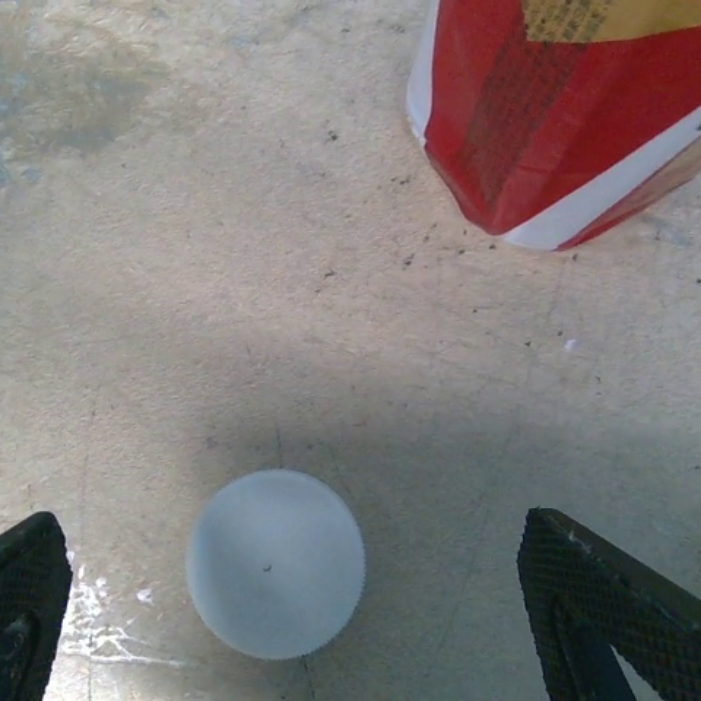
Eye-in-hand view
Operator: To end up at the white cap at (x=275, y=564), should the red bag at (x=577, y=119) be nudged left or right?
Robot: left
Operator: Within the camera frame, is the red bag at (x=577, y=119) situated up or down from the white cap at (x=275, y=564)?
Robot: up
